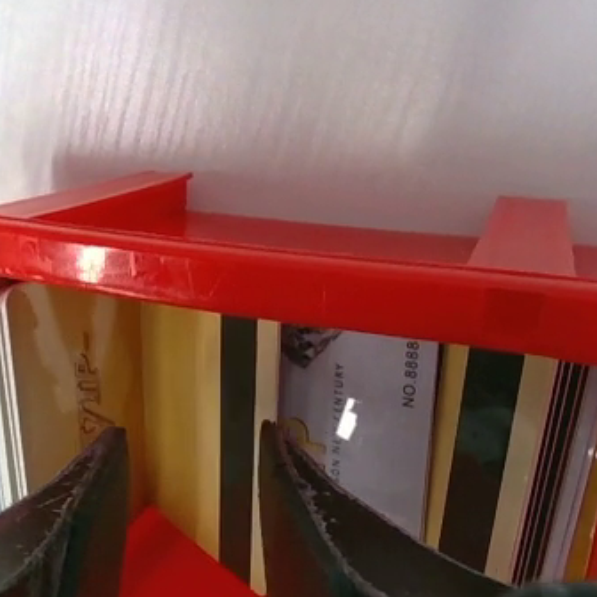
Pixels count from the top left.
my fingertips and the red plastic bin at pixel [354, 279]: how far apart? around 6.4 cm
